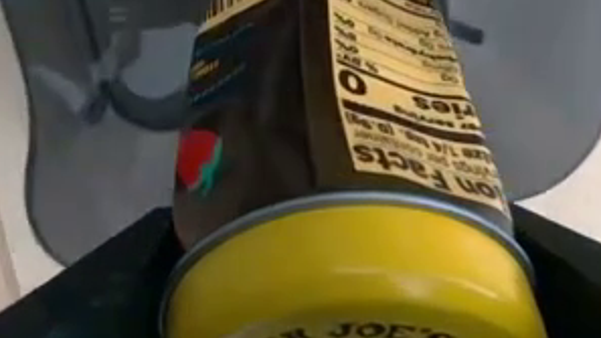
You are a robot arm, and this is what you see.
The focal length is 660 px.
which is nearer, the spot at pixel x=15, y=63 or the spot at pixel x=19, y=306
The spot at pixel x=19, y=306.
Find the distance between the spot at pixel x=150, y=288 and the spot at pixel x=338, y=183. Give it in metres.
Around 0.028 meters.
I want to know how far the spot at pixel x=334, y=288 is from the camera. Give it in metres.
Around 0.066 meters.
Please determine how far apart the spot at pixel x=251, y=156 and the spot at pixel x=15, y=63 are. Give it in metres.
Around 0.160 meters.
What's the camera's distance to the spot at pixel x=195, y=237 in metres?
Around 0.080 meters.
